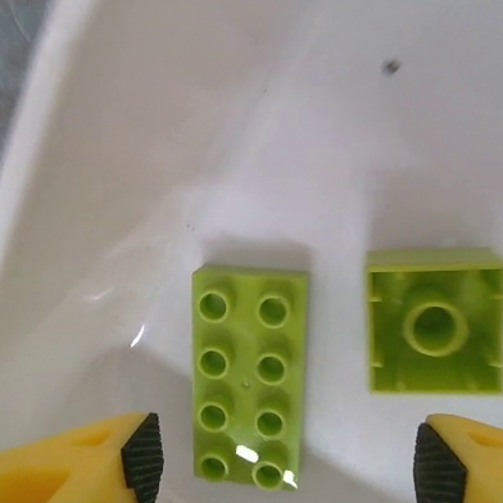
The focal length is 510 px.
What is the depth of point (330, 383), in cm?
14.6
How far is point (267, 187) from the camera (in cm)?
13.9
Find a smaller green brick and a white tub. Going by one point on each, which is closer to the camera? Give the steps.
Smaller green brick: at (434, 298), depth ≈ 11.4 cm
White tub: at (212, 114), depth ≈ 13.6 cm
Compare the depths: 11.4 < 13.6
Closer: smaller green brick
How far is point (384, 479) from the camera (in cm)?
14.9
